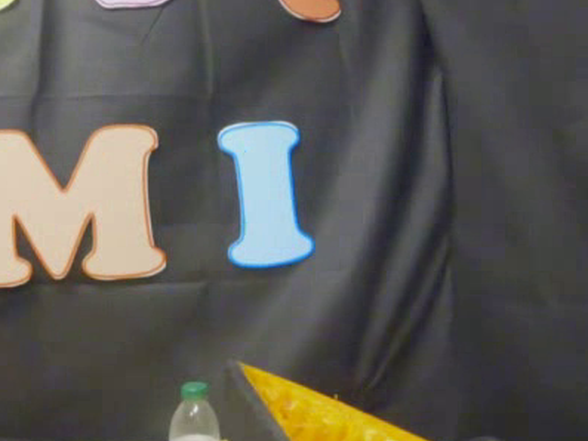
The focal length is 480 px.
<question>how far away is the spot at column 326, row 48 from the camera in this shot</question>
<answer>101.1 cm.</answer>
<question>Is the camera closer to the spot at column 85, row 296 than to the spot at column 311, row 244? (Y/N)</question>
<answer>Y.</answer>
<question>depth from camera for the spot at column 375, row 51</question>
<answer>104.5 cm.</answer>
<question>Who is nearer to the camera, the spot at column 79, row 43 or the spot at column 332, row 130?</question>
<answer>The spot at column 79, row 43.</answer>
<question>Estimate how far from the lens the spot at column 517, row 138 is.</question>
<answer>91.8 cm.</answer>
